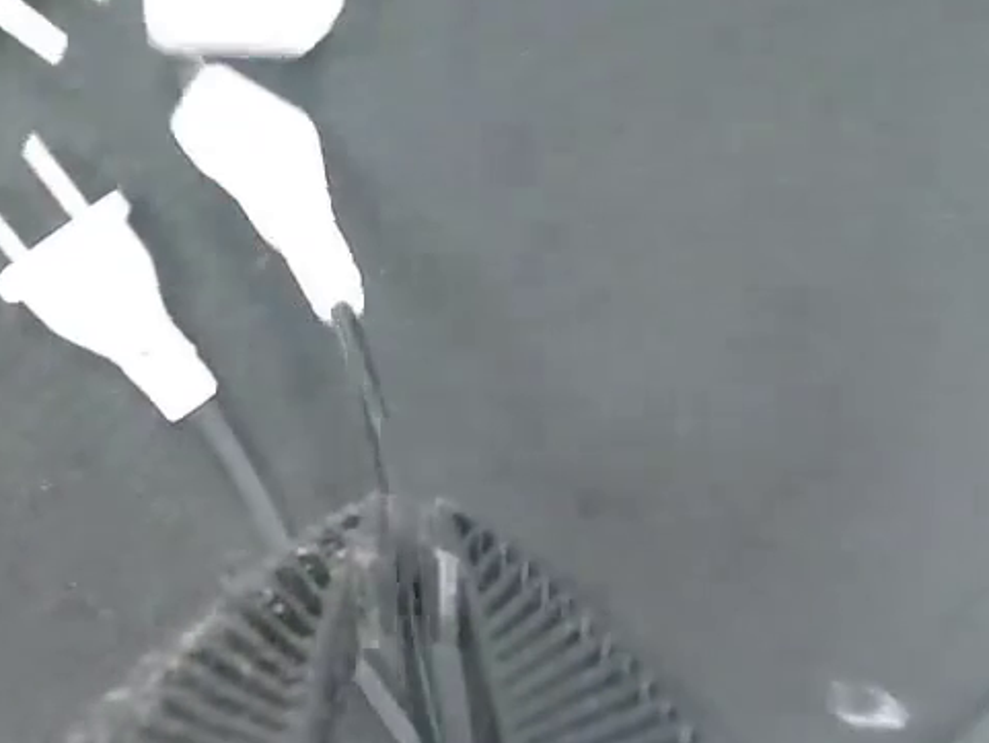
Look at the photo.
Query: What's the grasp width for the held plug? Tell me briefly.
Result: About 1.9 cm, judging by the image.
Query: How long is the held plug, measured along its longest visible side? Tell me briefly.
Result: It comes to about 4.8 cm.
Query: What's the depth to the held plug? Tell me briefly.
Result: Maybe 18.0 cm.
